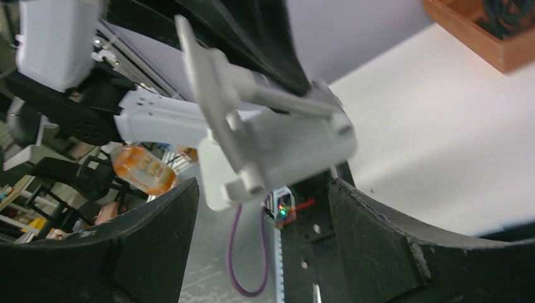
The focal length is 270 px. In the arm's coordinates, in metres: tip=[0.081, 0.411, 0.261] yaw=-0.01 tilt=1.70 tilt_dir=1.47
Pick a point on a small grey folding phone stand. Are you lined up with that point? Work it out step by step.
Small grey folding phone stand: at (264, 149)
Where the gripper would land if lowered straight down: (263, 183)
Offset right in the image ≈ -0.001 m
Offset up in the image ≈ 0.032 m
Image right, in the arm's axes = (cos(yaw), sin(yaw)) = (cos(-0.01), sin(-0.01)) = (1.000, -0.010)
Image up, in the arm's axes = (-sin(yaw), cos(yaw)) = (0.010, 1.000)
Move = offset right × image right + offset up × image up = -0.001 × (1.000, -0.010) + 0.032 × (0.010, 1.000) = (-0.001, 0.032) m
New position = tip + move = (0.081, 0.411) + (-0.001, 0.032) = (0.080, 0.443) m
Length of the move = √((-0.001)² + 0.032²) = 0.032 m
Lined up (within 0.02 m)? 0.032 ≥ 0.02, so no
